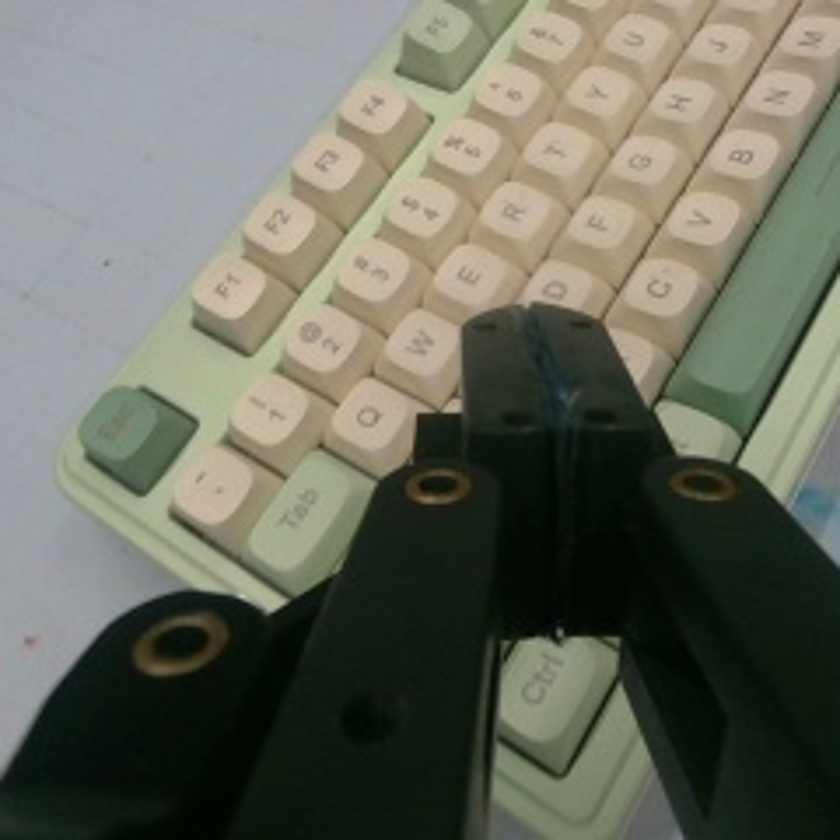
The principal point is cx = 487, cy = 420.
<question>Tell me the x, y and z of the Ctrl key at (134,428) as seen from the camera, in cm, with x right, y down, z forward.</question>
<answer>(-7.4, 0.2, 15.8)</answer>
